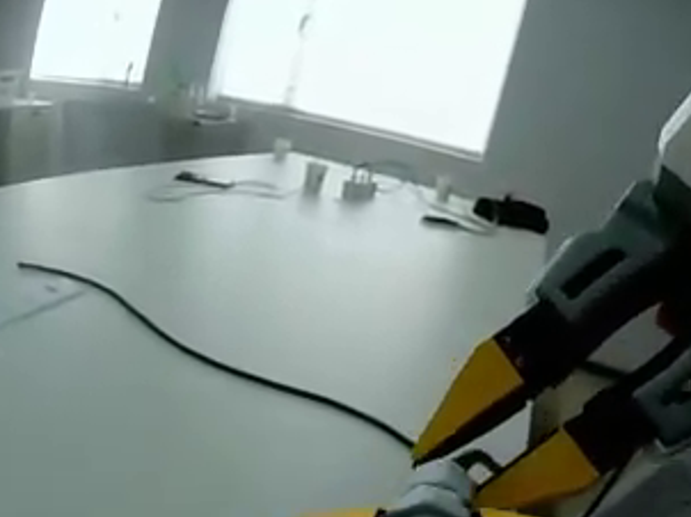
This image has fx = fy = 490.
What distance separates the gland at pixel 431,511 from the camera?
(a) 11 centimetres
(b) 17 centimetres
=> (a)
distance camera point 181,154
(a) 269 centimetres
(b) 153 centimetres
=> (a)
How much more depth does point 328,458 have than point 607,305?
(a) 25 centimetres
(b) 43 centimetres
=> (a)
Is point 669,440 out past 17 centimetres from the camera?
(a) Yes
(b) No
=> (b)
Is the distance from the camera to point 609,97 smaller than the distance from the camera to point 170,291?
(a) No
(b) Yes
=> (a)
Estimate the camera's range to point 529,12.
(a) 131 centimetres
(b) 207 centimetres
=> (b)
